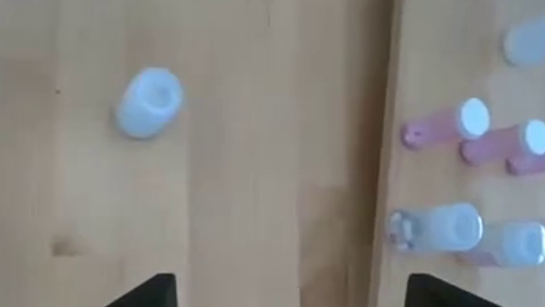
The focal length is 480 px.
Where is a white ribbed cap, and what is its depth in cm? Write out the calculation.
Pixel: (148, 106)
Edges: (129, 84), (167, 122)
Span in the image = √((167 − 129)² + (122 − 84)²) = 54 px
True span ≈ 3.3 cm
Distance from the camera = focal length × true span / span in the image = 480 × 3.3 / 54 = 29.3 cm
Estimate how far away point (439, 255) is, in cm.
38.8
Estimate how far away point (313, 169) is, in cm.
40.0
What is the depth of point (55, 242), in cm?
32.0
